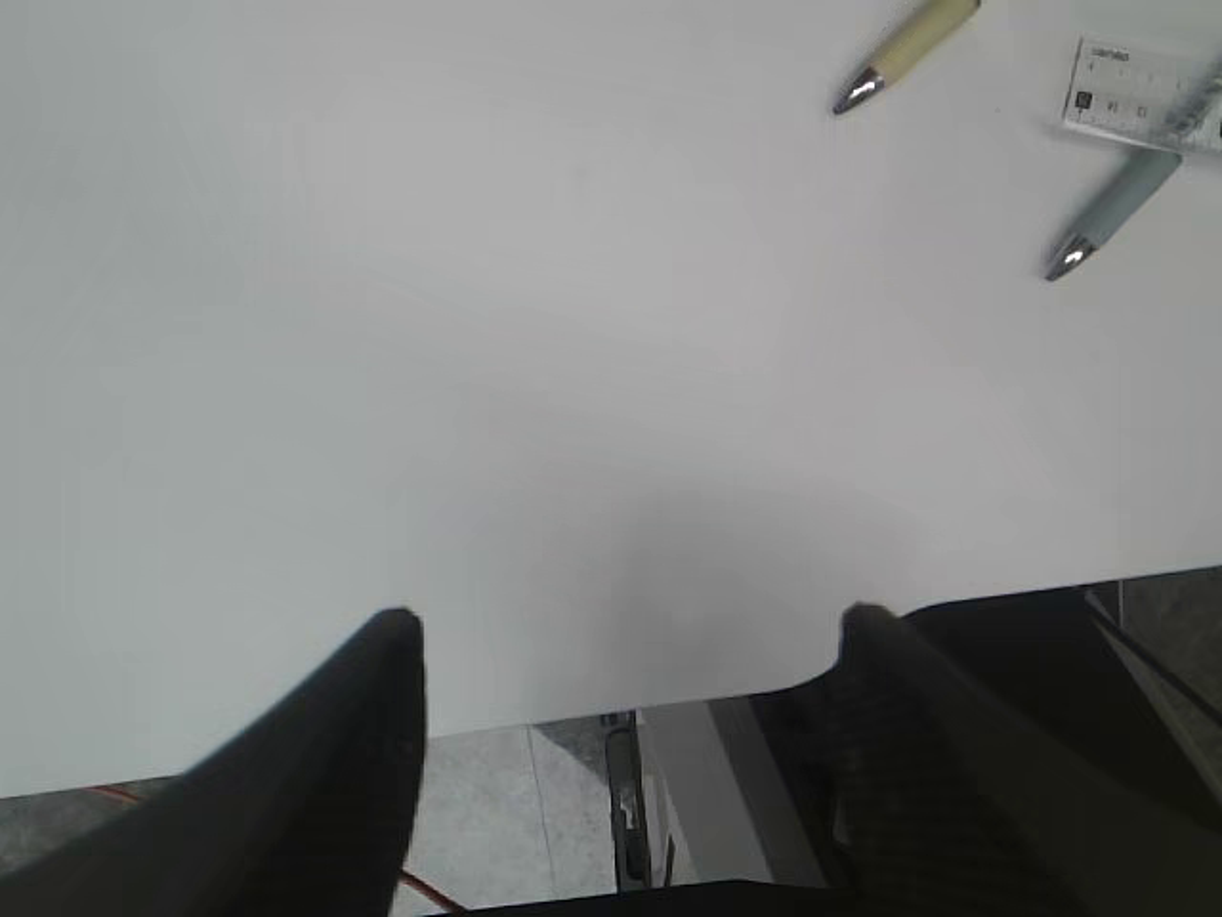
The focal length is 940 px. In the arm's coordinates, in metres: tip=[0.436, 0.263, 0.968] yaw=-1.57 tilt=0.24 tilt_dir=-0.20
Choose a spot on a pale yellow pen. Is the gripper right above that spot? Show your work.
Pale yellow pen: pixel (923, 39)
Where the gripper would land: (592, 441)
Error right in the image ~ 0.105 m
Error up in the image ~ 0.132 m
Image right, in the arm's axes = (cos(yaw), sin(yaw)) = (cos(-1.57), sin(-1.57)) = (0.001, -1.000)
Image up, in the arm's axes = (-sin(yaw), cos(yaw)) = (1.000, 0.001)
Move = error right * image right + error up * image up = 0.105 * (0.001, -1.000) + 0.132 * (1.000, 0.001) = (0.132, -0.105) m
New position = tip + move = (0.436, 0.263) + (0.132, -0.105) = (0.568, 0.158) m
Distance to move = sqrt(0.132**2 + (-0.105)**2) = 0.169 m
Lined up (within 0.02 m)? 0.169 >= 0.02, so no
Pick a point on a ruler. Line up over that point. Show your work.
Ruler: pixel (1138, 96)
Where the gripper would land: (592, 441)
Error right in the image ~ 0.182 m
Error up in the image ~ 0.117 m
Image right, in the arm's axes = (cos(yaw), sin(yaw)) = (cos(-1.57), sin(-1.57)) = (0.001, -1.000)
Image up, in the arm's axes = (-sin(yaw), cos(yaw)) = (1.000, 0.001)
Move = error right * image right + error up * image up = 0.182 * (0.001, -1.000) + 0.117 * (1.000, 0.001) = (0.117, -0.182) m
New position = tip + move = (0.436, 0.263) + (0.117, -0.182) = (0.553, 0.081) m
Distance to move = sqrt(0.117**2 + (-0.182)**2) = 0.216 m
Lined up before the move (within 0.02 m)? 0.216 >= 0.02, so no
